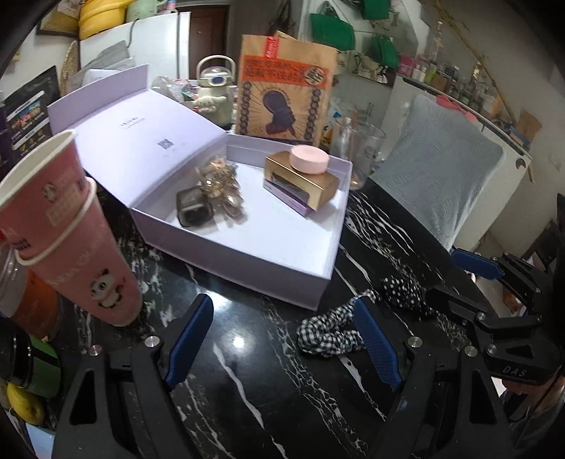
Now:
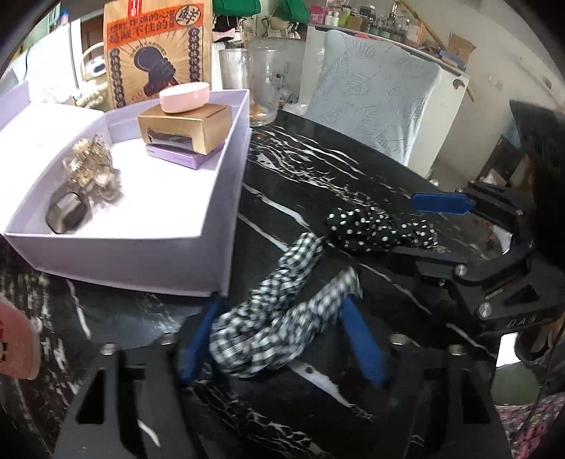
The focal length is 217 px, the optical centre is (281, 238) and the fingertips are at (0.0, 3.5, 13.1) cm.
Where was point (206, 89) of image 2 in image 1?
[327, 161]
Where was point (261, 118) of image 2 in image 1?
[353, 184]
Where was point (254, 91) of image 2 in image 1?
[354, 162]
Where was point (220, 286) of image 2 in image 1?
[316, 304]
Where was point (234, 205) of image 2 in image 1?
[333, 258]
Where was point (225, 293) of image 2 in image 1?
[316, 308]
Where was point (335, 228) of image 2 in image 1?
[386, 288]
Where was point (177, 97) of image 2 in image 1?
[306, 162]
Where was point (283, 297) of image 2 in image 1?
[344, 320]
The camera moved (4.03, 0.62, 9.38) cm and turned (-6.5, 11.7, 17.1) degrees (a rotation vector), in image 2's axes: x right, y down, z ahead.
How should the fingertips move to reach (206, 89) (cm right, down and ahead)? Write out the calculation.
In image 1: (327, 161)
Lens distortion: too large to triangulate
Estimated depth ≈ 15.7 cm
Right of the camera ≈ -7.0 cm
Down from the camera ≈ -13.9 cm
From the fingertips = (right, down, depth) − fingertips = (-7.0, -13.9, 15.7) − (0.0, 3.5, 13.1) = (-7.0, -17.4, 2.6) cm
Between the fingers? no
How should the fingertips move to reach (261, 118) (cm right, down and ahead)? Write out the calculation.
In image 1: (353, 184)
Lens distortion: too large to triangulate
Estimated depth ≈ 25.2 cm
Right of the camera ≈ -2.6 cm
Down from the camera ≈ -15.8 cm
From the fingertips = (right, down, depth) − fingertips = (-2.6, -15.8, 25.2) − (0.0, 3.5, 13.1) = (-2.6, -19.3, 12.1) cm
Between the fingers? no
